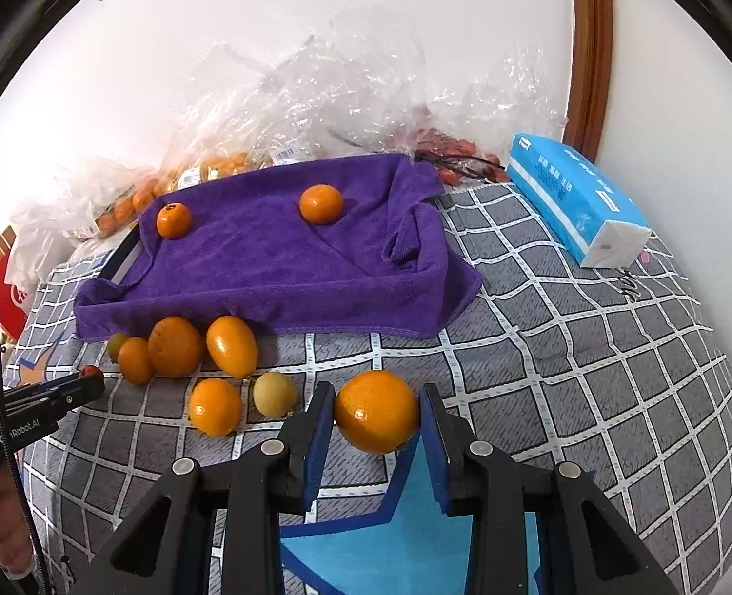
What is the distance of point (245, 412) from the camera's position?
0.16 meters

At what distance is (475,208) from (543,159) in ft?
0.29

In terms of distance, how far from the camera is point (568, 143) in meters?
0.41

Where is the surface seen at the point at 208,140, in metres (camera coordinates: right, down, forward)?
(-0.231, -0.233, 0.354)

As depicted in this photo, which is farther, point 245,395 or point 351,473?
point 245,395

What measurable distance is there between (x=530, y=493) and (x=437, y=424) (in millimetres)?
37

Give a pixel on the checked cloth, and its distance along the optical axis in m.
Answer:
[591, 353], 0.151 m

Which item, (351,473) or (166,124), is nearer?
(351,473)

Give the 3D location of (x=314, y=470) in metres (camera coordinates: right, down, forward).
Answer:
(-0.015, 0.049, 0.074)

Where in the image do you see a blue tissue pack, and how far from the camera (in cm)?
(577,204), 19.5 cm

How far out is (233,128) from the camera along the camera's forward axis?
13.88 inches

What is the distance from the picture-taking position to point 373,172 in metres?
0.30

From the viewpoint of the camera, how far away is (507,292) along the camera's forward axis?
0.20 m

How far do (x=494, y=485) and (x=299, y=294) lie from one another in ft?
0.47

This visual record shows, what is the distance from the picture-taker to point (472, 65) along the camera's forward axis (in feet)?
1.14

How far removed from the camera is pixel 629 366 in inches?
5.50

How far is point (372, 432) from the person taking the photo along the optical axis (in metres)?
0.10

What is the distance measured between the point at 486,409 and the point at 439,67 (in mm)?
472

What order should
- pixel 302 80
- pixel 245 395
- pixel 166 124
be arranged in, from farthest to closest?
pixel 166 124, pixel 302 80, pixel 245 395
